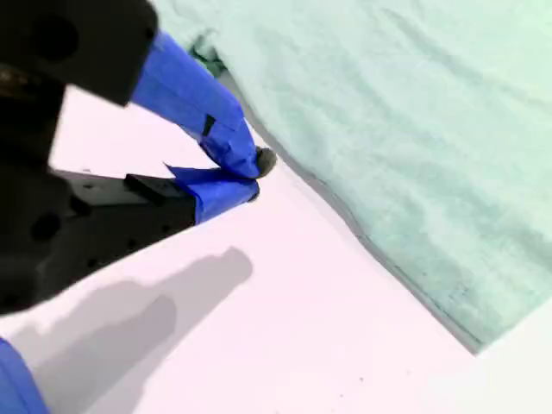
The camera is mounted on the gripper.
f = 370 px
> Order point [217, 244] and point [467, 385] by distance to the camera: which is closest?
In this photo, of point [217, 244] and point [467, 385], the one closer to the camera is point [467, 385].
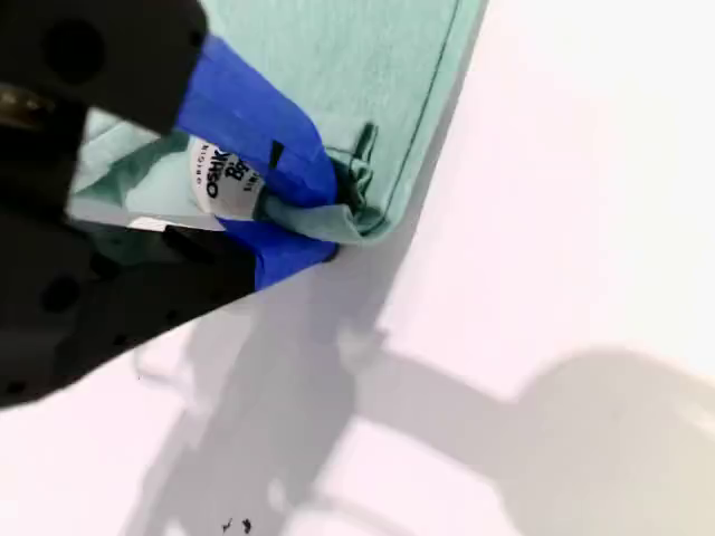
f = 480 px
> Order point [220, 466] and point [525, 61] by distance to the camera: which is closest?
In this photo, of point [220, 466] and point [525, 61], the one closer to the camera is point [525, 61].
